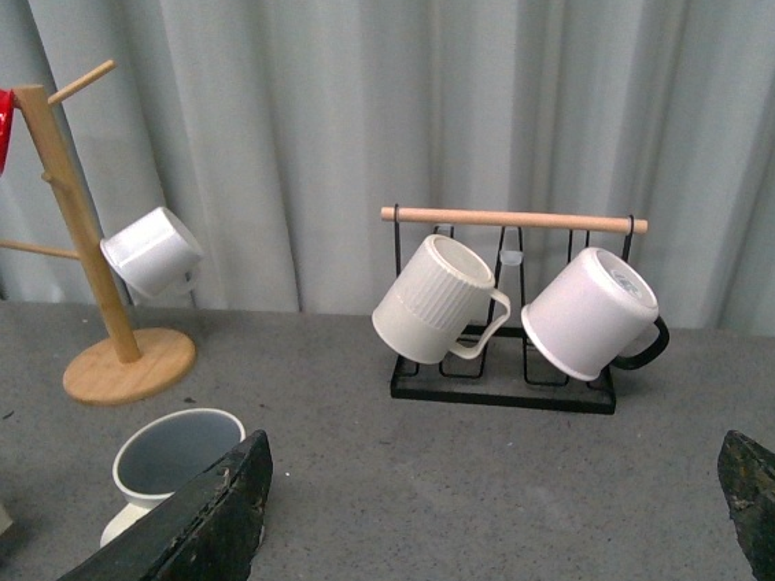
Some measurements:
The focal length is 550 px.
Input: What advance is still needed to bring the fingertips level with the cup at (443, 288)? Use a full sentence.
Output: Only counting the approach direction, the cup at (443, 288) is forward of the fingertip plane by 34.6 centimetres.
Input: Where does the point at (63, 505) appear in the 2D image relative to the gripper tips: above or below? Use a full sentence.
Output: The point at (63, 505) appears below the gripper tips in the 2D image.
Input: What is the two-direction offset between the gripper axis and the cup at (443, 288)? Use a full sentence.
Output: The alignment correction needed for the cup at (443, 288) in the end effector's frame is 0.6 centimetres left and 14.0 centimetres down.
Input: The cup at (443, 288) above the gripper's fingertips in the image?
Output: Yes.
